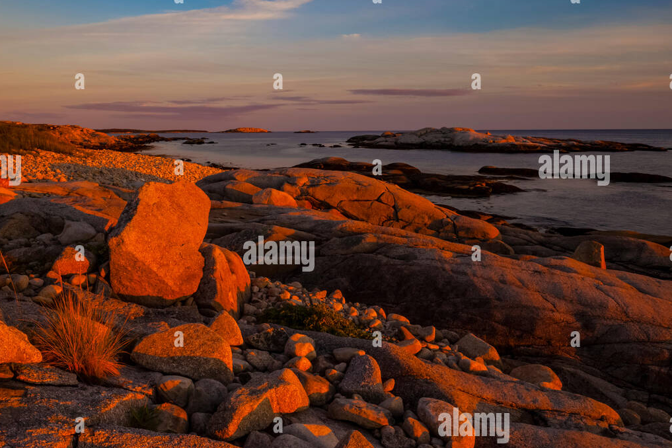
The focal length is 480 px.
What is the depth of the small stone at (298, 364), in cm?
661.7
